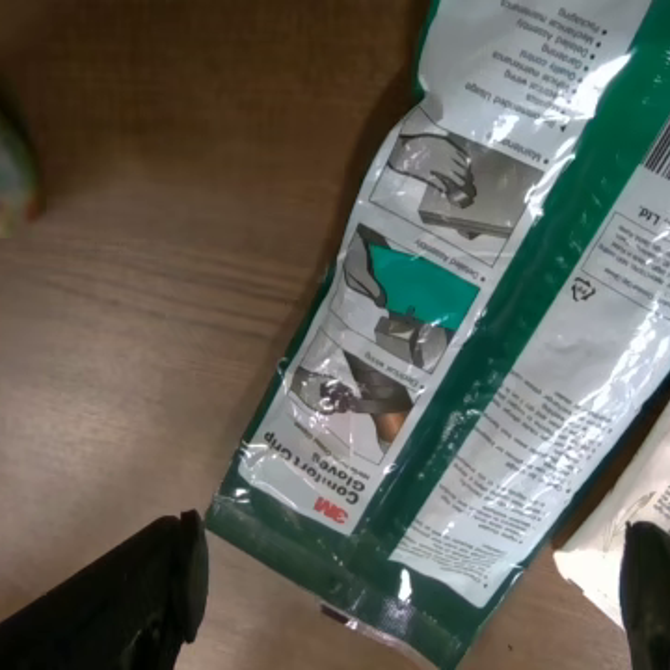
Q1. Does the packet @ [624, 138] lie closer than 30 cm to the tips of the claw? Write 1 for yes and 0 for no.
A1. 1

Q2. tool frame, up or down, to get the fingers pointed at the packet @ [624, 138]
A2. up

